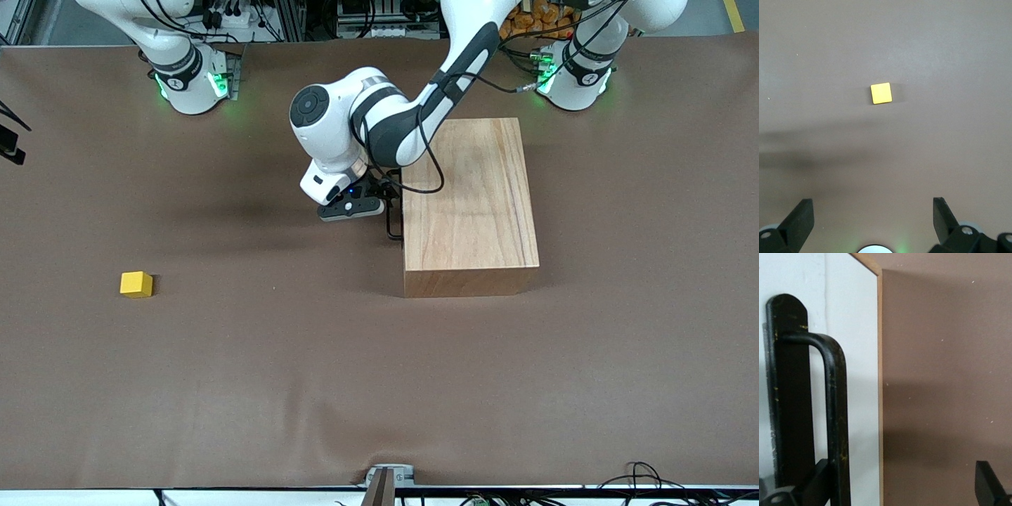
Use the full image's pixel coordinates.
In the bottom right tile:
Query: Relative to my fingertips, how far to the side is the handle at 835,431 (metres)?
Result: left by 0.037m
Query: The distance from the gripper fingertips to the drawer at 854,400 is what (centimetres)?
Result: approx. 10.1cm
